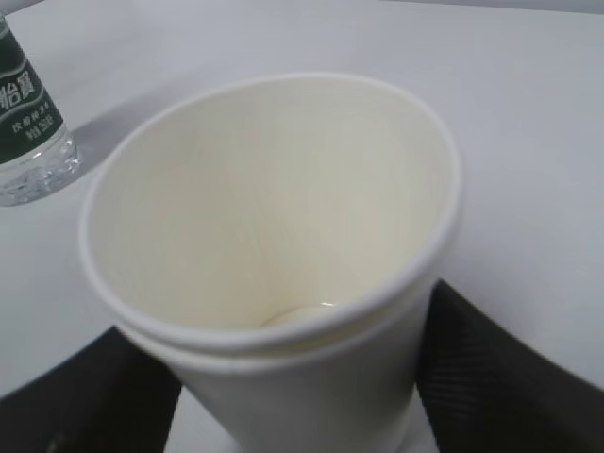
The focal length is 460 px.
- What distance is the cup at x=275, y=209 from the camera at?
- approximately 12.5 centimeters
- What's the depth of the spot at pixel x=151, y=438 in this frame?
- approximately 9.1 centimeters
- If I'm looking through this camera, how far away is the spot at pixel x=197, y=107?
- approximately 10.3 centimeters
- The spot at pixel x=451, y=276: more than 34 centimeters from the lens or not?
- no
